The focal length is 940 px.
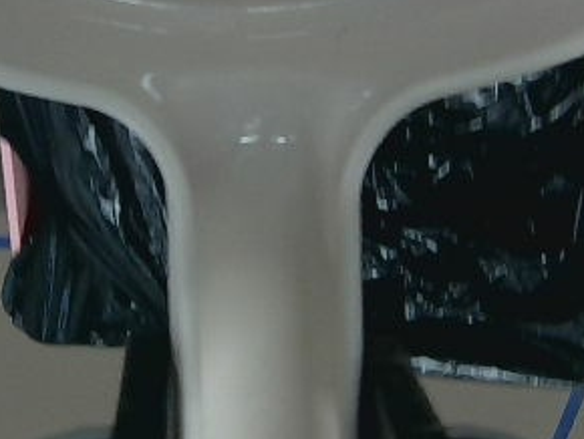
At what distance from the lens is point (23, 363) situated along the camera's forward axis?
61.0 centimetres

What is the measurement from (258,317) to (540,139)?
235mm

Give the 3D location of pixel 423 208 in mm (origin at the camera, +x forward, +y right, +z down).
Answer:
(361, 49, -4)

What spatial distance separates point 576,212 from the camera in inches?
14.28

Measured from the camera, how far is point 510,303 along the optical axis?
36.5 centimetres

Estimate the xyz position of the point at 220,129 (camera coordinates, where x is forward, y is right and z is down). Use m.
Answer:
(0.154, -0.012, -0.015)

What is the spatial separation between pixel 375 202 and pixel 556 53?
7.94 inches

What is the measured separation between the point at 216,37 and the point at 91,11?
0.092ft

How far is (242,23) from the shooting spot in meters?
0.19

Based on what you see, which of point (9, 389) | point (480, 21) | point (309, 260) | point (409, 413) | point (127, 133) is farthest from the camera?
point (9, 389)

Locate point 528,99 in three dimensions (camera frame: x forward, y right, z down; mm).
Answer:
(351, 86, -44)

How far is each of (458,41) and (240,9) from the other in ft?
0.15

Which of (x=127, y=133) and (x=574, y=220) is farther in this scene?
(x=574, y=220)

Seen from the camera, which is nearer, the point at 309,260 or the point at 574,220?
the point at 309,260

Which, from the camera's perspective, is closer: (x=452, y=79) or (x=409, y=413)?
(x=409, y=413)

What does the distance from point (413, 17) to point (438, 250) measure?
0.605 ft

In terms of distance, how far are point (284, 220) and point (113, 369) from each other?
1.629 ft

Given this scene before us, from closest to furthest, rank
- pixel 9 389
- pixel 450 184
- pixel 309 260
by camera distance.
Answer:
1. pixel 309 260
2. pixel 450 184
3. pixel 9 389

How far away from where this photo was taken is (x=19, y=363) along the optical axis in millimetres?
610

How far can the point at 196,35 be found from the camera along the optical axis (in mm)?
185

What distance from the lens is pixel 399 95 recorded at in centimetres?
15.7

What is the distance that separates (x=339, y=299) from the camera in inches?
5.90

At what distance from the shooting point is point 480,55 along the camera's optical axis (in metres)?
0.17
